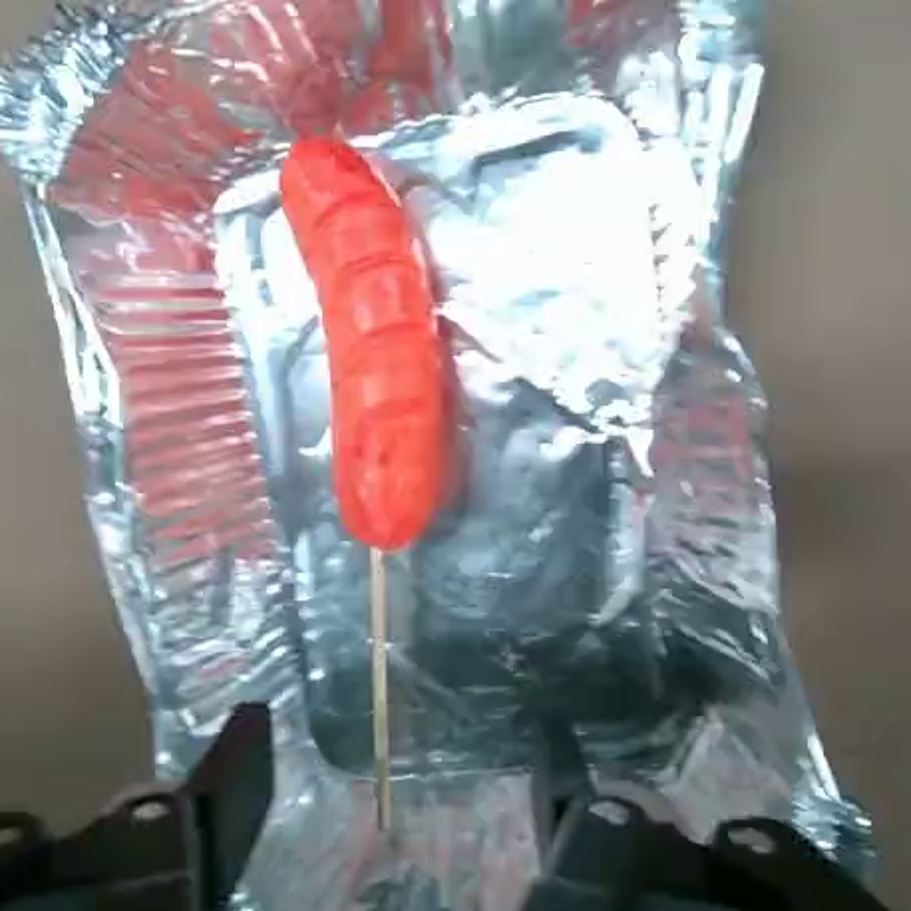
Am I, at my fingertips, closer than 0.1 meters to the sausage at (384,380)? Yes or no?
yes
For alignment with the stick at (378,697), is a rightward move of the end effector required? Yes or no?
no
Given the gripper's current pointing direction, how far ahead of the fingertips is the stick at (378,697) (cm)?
6.2 centimeters
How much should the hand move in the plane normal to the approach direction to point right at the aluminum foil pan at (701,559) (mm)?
right 65 millimeters, up 32 millimeters
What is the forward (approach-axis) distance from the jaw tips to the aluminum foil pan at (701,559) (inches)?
0.9 inches
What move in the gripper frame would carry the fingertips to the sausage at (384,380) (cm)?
left 0.8 centimeters, up 7.2 centimeters, forward 4.6 centimeters
